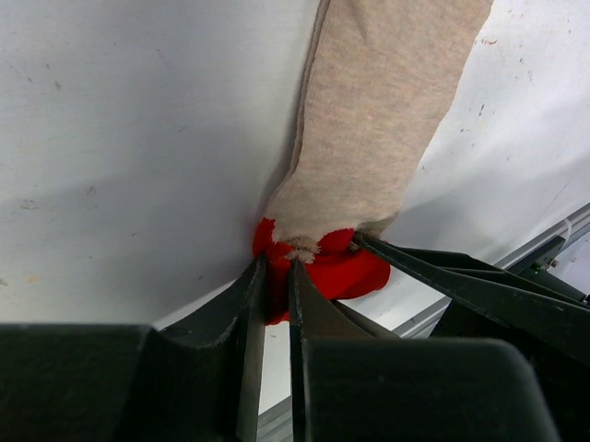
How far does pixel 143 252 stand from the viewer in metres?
0.12

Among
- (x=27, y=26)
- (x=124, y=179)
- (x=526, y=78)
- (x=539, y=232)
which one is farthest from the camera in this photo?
(x=539, y=232)

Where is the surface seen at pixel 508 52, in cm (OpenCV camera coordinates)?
(11.0, -8.7, 18.3)

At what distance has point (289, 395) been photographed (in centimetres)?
24.4

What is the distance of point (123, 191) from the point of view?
0.342 feet

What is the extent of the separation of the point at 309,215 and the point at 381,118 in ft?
0.16

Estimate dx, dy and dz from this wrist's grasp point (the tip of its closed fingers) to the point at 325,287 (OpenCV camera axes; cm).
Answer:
(2.1, 1.2, 1.7)

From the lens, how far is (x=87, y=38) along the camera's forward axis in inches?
3.17

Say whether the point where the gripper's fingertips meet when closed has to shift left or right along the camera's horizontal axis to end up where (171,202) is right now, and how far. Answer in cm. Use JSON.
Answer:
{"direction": "left", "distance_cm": 3.3}

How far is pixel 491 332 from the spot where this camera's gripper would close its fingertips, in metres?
0.11

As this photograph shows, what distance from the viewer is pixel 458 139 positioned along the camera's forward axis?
19.9cm

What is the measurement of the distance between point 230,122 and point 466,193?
0.617ft

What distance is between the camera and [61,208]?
9.7cm

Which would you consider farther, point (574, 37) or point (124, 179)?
point (574, 37)

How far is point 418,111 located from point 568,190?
0.34 m

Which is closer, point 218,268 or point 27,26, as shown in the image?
point 27,26

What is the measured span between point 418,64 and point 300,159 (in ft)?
0.20

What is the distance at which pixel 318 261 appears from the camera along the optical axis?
162 millimetres

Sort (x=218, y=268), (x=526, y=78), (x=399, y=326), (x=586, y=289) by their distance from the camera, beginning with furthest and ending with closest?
1. (x=586, y=289)
2. (x=399, y=326)
3. (x=526, y=78)
4. (x=218, y=268)

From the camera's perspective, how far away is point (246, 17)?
0.10 m

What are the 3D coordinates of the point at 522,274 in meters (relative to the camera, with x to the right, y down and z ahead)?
(0.258, 0.058, 0.404)

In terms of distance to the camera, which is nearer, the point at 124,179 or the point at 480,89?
the point at 124,179

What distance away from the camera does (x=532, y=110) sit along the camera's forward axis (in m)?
0.23

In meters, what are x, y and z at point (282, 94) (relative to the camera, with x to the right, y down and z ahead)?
(-0.004, -0.042, 0.118)

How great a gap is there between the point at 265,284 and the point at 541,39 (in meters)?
0.20

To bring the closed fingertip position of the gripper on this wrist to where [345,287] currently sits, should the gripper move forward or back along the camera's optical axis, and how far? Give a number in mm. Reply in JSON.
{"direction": "forward", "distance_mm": 25}

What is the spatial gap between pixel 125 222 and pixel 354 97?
9.0 cm
